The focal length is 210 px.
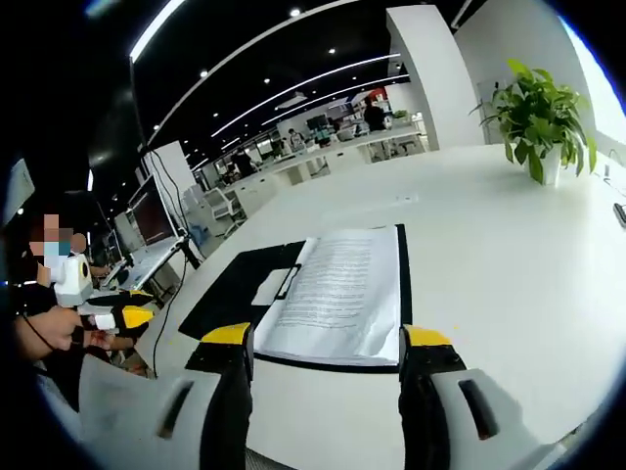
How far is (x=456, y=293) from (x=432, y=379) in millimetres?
206

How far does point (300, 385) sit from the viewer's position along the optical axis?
0.204 m

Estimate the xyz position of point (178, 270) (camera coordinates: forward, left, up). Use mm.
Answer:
(1707, 1442, -316)

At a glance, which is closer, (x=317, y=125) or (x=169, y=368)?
(x=169, y=368)

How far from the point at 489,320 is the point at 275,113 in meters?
6.483

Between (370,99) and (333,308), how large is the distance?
6.756 m

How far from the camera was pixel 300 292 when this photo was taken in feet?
1.121

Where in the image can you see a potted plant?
(534, 123)

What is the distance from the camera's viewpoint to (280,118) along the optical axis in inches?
209.85

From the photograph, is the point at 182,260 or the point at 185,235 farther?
the point at 182,260

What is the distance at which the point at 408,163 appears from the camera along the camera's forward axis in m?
0.847

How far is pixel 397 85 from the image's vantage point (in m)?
4.760

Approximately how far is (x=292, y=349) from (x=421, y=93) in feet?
10.005

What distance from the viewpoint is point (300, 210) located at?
770mm

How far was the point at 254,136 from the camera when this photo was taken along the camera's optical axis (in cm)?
528.5

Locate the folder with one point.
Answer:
(230, 285)

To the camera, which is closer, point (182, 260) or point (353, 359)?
point (353, 359)

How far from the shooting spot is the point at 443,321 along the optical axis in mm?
208

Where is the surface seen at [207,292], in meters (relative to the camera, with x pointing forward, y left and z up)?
(0.479, 0.303, -0.141)
